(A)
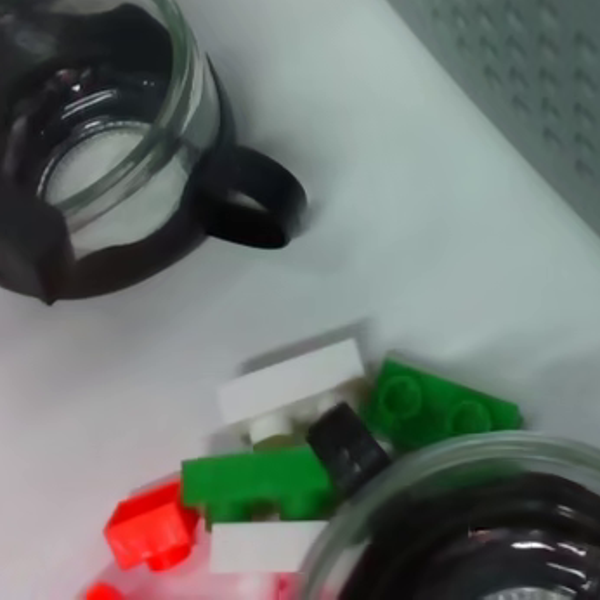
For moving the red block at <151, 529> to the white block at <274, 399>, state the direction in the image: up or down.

up

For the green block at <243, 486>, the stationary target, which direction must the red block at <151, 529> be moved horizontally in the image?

right

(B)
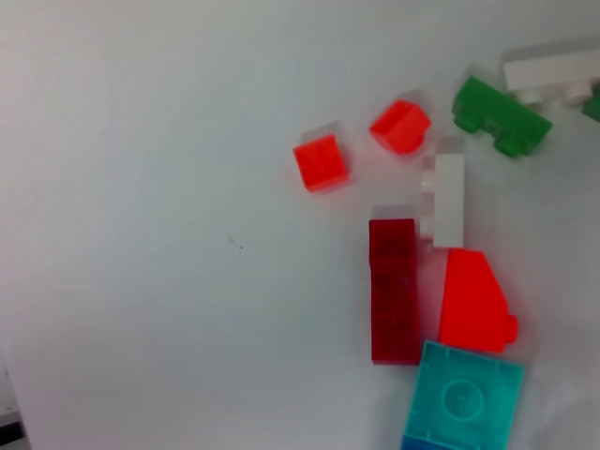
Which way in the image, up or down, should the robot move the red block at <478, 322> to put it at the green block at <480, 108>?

up

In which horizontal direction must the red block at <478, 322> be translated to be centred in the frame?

left

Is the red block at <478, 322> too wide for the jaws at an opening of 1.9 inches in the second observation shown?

no

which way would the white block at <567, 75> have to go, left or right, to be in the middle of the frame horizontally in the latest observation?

left

